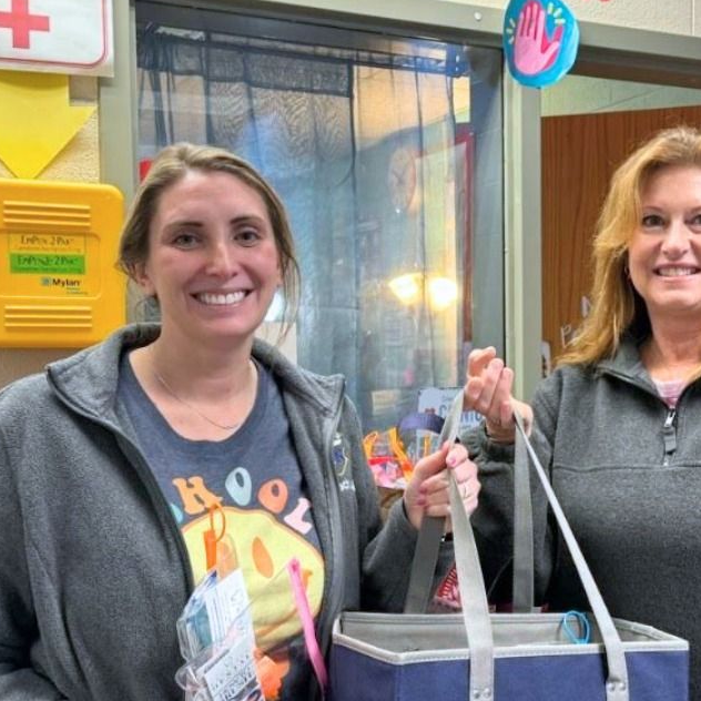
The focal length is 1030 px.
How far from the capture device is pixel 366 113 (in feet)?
7.11

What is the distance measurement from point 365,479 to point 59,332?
676 millimetres

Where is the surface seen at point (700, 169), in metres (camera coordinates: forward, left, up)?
(1.35, -0.46, 0.24)

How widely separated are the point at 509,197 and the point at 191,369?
1189mm

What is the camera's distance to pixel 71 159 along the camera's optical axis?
1777 millimetres

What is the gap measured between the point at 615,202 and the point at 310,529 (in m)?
0.65

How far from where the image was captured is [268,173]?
2074 mm

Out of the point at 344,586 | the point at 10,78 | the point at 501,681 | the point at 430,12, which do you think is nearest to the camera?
the point at 501,681

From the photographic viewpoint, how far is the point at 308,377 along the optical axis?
129 cm

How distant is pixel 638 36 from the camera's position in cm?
225

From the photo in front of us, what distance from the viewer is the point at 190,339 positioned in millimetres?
1169

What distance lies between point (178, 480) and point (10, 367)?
733 millimetres

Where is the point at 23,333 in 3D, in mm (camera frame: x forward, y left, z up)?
(1705, 532, 27)

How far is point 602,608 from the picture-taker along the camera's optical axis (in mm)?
1014

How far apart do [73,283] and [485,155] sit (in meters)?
0.95

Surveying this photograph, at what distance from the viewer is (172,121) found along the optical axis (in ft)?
6.51

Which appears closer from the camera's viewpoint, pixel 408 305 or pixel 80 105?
pixel 80 105

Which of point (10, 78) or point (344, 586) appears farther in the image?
point (10, 78)

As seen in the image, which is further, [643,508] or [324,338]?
[324,338]

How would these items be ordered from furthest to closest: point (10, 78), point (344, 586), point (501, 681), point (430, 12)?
point (430, 12) → point (10, 78) → point (344, 586) → point (501, 681)

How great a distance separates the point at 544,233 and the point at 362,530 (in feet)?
6.14

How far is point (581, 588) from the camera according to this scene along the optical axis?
136 cm

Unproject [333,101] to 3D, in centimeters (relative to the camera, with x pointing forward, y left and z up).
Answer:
(213, 3, 51)
